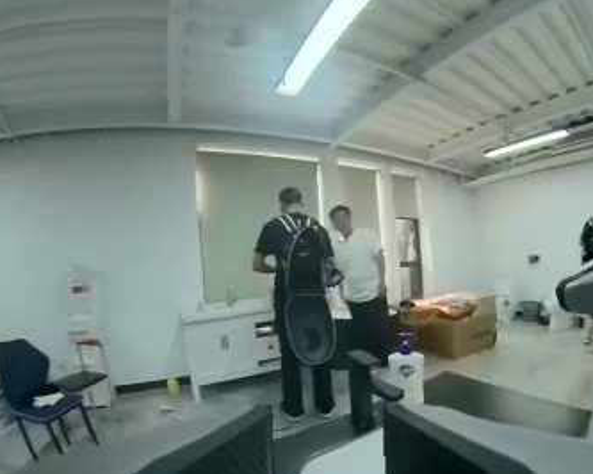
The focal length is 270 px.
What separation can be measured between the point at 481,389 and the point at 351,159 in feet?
11.256

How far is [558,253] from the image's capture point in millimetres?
3091

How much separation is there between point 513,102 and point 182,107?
3581 mm

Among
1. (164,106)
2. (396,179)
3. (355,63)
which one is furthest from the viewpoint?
(396,179)

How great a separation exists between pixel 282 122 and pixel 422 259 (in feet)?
9.833

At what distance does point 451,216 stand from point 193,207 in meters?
4.096

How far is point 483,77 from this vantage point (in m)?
2.090

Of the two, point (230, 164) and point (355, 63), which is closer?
point (355, 63)

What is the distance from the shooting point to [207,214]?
2.868m

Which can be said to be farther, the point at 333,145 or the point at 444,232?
the point at 444,232

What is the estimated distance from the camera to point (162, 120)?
8.252 ft

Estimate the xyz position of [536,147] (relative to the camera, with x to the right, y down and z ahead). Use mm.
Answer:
(3620, -1528, 3162)

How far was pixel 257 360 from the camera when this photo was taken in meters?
2.305

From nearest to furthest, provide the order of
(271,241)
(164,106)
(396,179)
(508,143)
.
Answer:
(271,241) < (164,106) < (508,143) < (396,179)

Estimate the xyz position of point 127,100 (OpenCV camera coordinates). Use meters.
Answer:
(-1.637, -1.341, 2.326)

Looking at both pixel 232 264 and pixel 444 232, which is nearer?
pixel 232 264

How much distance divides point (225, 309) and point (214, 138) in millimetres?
1855

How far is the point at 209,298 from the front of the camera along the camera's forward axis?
9.013 feet

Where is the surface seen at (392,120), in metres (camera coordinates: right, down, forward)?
(1.150, -1.469, 3.104)

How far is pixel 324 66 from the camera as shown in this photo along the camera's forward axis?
219.3 cm

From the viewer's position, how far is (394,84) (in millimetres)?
2283

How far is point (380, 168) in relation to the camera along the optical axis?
386.3 centimetres

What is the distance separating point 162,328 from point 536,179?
565.9 centimetres
